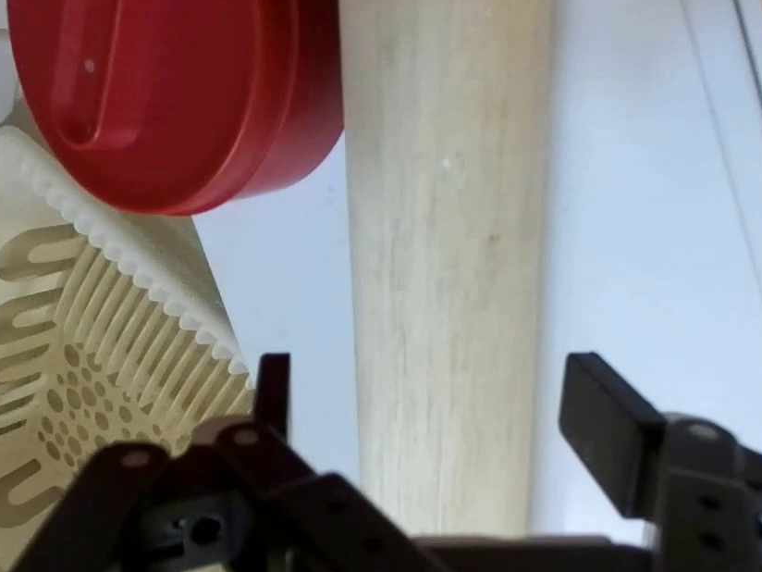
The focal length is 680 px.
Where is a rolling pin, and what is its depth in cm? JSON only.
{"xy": [446, 28], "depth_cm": 16.6}
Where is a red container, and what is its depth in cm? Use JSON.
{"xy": [178, 69], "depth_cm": 20.6}
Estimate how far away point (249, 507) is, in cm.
10.7
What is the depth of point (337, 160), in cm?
25.8
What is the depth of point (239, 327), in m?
0.315
